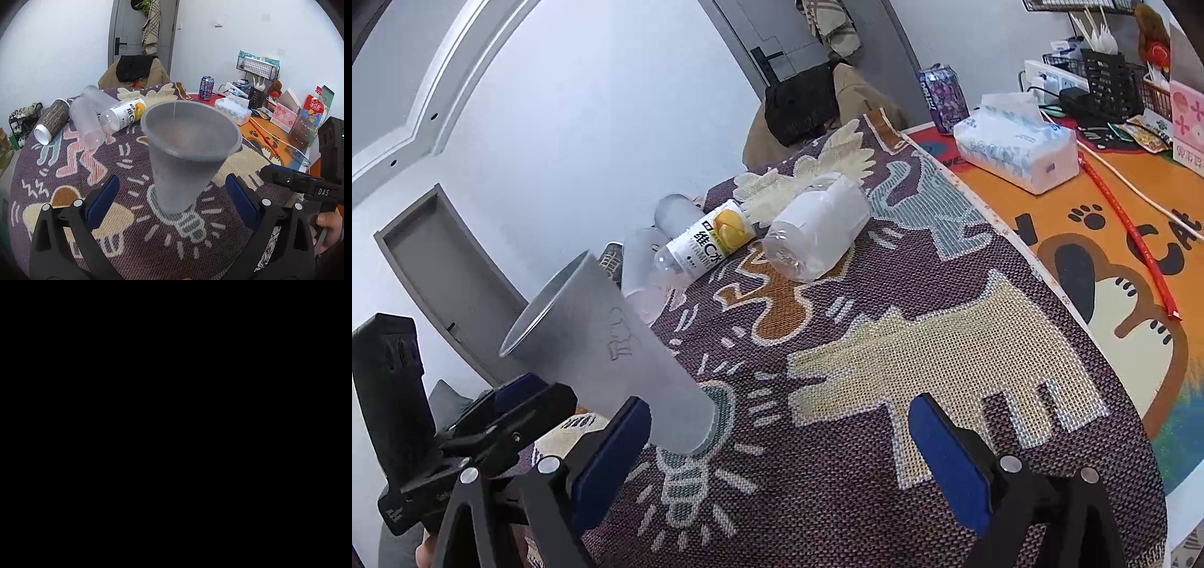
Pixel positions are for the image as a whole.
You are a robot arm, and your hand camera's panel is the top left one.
For the can seen at (206, 88), the width is 65mm.
The frosted grey plastic cup seen at (184, 155) lies at roughly 76mm from the camera.
Taking depth into account, the frosted grey plastic cup seen at (184, 155) and the can seen at (206, 88) are 583mm apart.
The actual distance between the vitamin bottle seen at (124, 117) and the patterned cloth seen at (64, 172) is close to 195mm.
By my estimate, the vitamin bottle seen at (124, 117) is 311mm from the camera.
